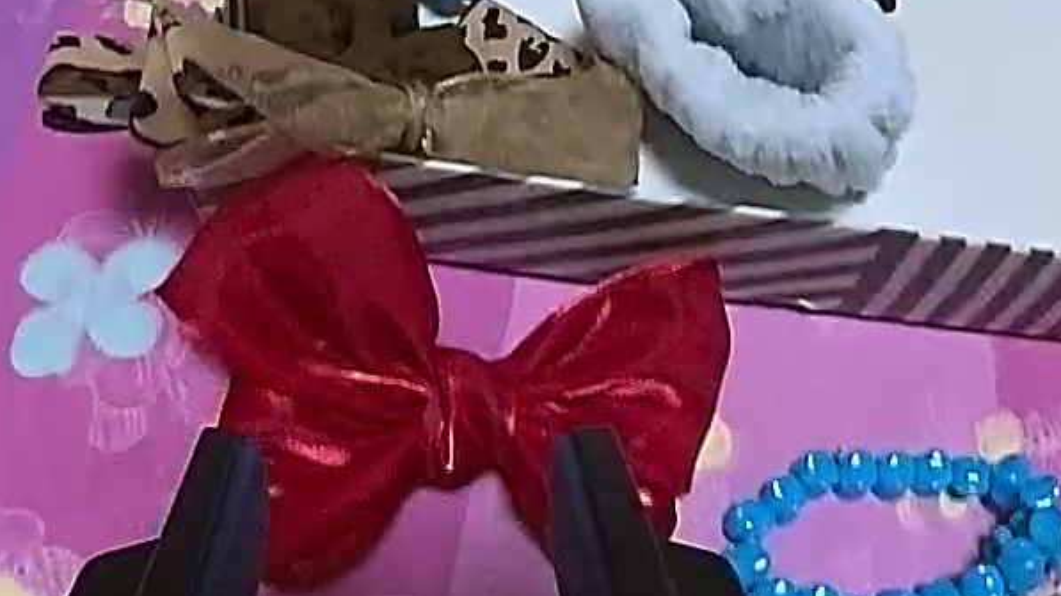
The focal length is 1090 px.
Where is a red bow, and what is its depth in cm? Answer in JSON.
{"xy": [450, 363], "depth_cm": 20.6}
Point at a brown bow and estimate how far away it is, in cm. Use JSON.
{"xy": [359, 95], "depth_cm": 21.5}
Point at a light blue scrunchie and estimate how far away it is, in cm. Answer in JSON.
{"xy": [743, 61], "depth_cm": 24.6}
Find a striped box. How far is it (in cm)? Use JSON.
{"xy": [768, 258], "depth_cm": 22.0}
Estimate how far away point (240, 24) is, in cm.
25.0
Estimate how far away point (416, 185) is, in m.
0.22
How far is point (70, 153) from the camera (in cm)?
26.2
